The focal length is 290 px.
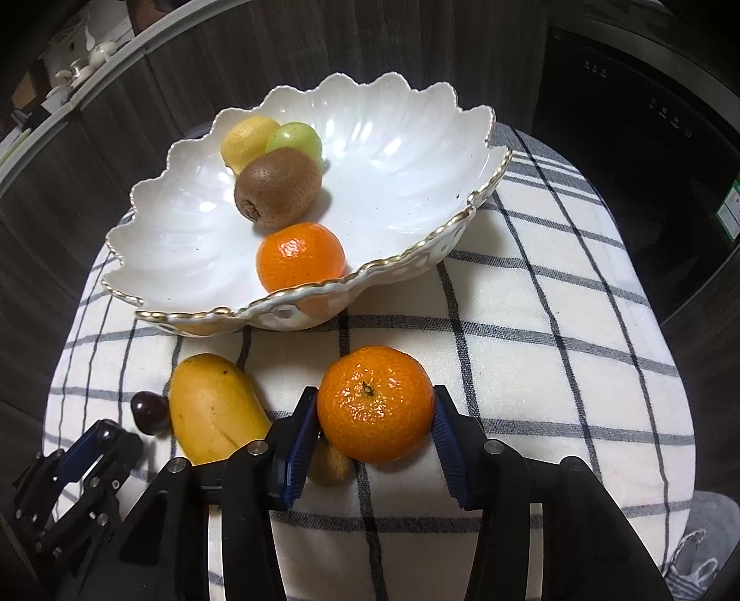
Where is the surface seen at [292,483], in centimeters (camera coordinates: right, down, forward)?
(-2.3, 4.6, 6.7)

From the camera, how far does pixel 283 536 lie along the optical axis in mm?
103

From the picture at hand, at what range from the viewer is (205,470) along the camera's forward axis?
66mm

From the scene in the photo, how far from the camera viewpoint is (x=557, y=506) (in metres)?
0.05

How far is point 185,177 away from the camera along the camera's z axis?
200 millimetres

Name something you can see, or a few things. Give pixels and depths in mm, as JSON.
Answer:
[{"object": "scalloped white ceramic bowl", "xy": [406, 153], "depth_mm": 208}, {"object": "round orange mandarin", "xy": [374, 409], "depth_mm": 93}, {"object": "checked cloth", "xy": [532, 370], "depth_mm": 132}]

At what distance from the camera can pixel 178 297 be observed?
15.0cm

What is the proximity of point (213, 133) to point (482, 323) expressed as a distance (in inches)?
11.73

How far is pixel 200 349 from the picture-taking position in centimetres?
15.9

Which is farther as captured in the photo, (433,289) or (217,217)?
(217,217)

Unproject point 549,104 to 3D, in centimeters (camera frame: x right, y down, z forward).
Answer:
(41.8, -51.2, 43.7)

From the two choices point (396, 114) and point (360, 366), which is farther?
point (396, 114)

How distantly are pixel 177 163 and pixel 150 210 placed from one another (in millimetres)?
60

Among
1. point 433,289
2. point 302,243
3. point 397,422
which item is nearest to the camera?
point 397,422

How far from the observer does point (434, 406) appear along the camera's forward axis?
0.334ft

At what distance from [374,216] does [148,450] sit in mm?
220

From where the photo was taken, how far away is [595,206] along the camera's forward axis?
0.19 metres

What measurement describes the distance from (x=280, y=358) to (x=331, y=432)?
0.07 m
